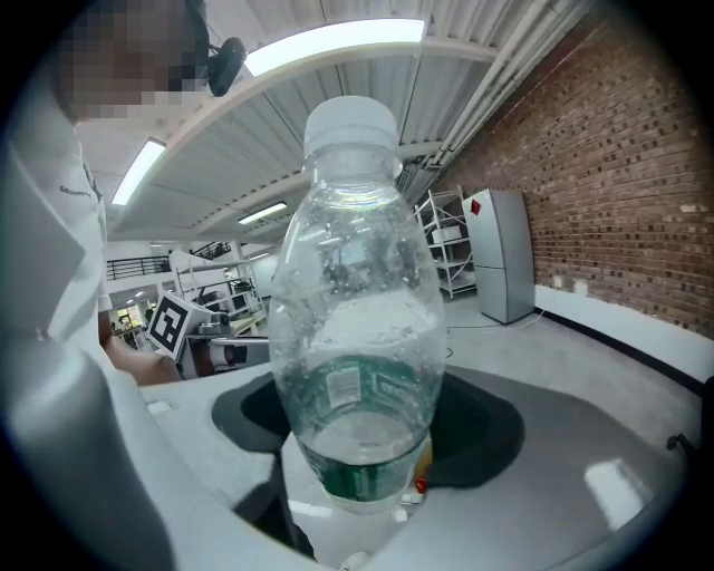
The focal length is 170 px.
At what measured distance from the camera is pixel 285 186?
262.6 cm

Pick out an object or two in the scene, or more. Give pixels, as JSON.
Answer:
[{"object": "bottle", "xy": [357, 336]}]

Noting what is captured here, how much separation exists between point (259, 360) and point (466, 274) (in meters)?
3.67

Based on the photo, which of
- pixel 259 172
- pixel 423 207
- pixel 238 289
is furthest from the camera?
pixel 238 289

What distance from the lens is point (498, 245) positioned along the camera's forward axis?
1.42m

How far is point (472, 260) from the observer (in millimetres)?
2697

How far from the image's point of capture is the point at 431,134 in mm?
2128

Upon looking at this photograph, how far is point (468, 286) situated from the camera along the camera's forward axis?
2787mm

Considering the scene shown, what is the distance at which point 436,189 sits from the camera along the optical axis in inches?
134.68

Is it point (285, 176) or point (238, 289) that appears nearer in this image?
point (285, 176)

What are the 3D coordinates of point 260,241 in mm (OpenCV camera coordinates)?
(-3144, -1280, 4694)

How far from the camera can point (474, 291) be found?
2794 mm

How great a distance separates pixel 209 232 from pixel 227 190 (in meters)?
2.04

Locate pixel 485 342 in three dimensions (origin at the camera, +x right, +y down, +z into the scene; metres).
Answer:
(1.224, 0.597, 1.411)

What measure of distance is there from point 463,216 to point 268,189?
11.591 feet

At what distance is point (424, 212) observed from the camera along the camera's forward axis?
11.707ft

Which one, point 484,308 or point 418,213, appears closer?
point 484,308

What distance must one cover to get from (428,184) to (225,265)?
537.0 cm
